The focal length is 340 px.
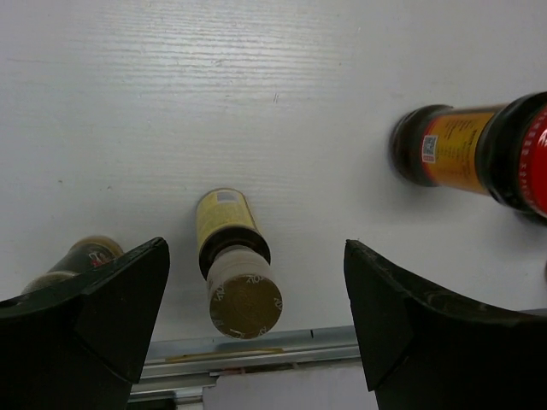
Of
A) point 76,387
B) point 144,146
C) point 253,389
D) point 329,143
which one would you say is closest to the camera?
point 76,387

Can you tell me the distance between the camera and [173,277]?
0.899 ft

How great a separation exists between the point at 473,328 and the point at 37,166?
27.5 centimetres

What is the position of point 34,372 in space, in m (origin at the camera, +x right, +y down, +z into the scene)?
(-0.047, 0.033, 0.067)

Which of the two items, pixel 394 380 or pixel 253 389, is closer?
pixel 394 380

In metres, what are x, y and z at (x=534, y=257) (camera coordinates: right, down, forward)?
(0.272, 0.050, 0.337)

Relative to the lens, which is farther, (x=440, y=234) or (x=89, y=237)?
(x=440, y=234)

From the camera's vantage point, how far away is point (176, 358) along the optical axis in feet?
0.971

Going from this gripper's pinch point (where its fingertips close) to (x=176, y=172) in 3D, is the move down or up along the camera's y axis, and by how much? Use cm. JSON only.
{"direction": "up", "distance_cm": 4.4}

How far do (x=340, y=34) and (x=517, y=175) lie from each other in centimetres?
16.2

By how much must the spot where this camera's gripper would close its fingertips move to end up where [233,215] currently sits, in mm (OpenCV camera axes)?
(-13, -13, 38)

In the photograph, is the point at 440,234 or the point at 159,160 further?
the point at 440,234

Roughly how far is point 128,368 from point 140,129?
7.17 inches

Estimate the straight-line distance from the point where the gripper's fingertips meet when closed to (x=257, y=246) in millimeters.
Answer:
14

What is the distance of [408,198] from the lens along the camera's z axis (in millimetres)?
297

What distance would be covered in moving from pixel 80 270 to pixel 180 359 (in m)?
0.142

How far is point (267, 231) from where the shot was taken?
28.0 centimetres

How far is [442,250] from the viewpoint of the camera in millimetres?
315

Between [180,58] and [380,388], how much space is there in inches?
9.22

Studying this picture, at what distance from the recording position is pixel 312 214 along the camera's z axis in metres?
0.284

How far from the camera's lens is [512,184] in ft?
0.561

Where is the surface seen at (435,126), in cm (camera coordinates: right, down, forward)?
(11.8, -5.7, 23.4)

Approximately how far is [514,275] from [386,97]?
9.08 inches

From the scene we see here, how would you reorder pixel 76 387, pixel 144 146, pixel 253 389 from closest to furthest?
pixel 76 387 → pixel 144 146 → pixel 253 389

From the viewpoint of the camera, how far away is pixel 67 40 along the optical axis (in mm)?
224

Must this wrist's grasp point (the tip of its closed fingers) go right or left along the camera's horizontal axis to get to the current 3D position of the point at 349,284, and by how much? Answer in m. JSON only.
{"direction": "right", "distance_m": 0.039}

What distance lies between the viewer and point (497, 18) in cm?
27.6
